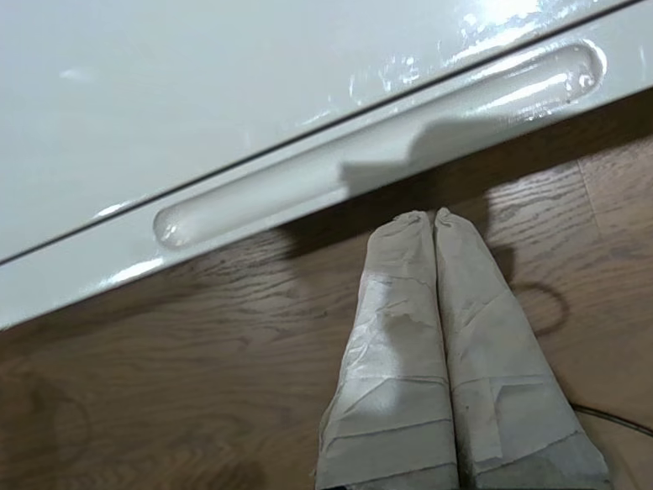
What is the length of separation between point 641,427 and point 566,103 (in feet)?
1.911

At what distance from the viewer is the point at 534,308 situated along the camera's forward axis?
0.700m

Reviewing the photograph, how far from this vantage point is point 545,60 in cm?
29.0

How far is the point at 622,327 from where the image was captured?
0.668m

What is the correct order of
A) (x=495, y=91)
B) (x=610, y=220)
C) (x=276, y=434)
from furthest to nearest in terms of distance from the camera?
(x=276, y=434)
(x=610, y=220)
(x=495, y=91)

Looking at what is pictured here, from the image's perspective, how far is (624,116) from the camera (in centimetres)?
63.0

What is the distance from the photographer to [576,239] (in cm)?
67.1

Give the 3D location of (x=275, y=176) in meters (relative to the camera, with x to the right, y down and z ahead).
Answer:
(-0.032, -0.044, 0.362)

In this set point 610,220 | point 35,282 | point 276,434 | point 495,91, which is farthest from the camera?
point 276,434

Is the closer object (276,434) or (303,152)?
(303,152)

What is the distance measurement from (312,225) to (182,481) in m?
0.497

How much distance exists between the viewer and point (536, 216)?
0.682 m

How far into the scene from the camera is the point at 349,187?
35.3 cm

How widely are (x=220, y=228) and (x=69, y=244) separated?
12.2cm

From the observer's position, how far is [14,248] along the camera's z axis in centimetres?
42.8

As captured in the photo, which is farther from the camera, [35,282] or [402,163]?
[35,282]

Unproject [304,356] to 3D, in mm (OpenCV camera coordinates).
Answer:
(-31, 169, 816)

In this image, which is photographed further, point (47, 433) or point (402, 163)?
point (47, 433)

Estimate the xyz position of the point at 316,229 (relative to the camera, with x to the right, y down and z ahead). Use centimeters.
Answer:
(-1.2, -2.2, 77.6)

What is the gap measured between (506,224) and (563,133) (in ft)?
0.445

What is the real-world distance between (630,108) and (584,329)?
0.947 feet

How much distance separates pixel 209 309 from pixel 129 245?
0.462 m

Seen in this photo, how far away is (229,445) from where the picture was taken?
878 millimetres
